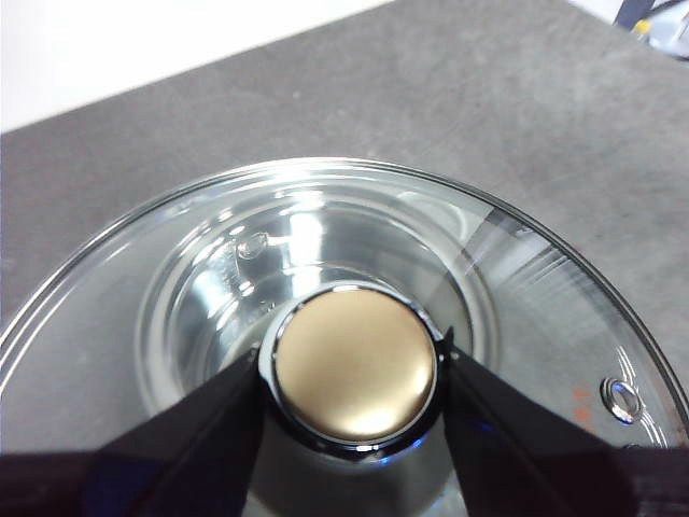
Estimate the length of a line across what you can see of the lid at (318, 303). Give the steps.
Actual size ≈ 21.6 cm
Opposite edges: (26, 305), (624, 301)
Apparent size = √((624 - 26)² + (305 - 301)²) = 598 px
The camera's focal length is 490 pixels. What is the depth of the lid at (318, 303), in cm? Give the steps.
Depth = focal length · actual size / apparent size = 490 · 21.6 / 598 = 17.7 cm
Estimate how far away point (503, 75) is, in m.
0.739
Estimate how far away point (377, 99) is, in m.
0.693
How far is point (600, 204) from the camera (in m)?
0.590
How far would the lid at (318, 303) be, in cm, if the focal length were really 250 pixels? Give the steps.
Depth = focal length · actual size / apparent size = 250 · 21.6 / 598 = 9.0 cm
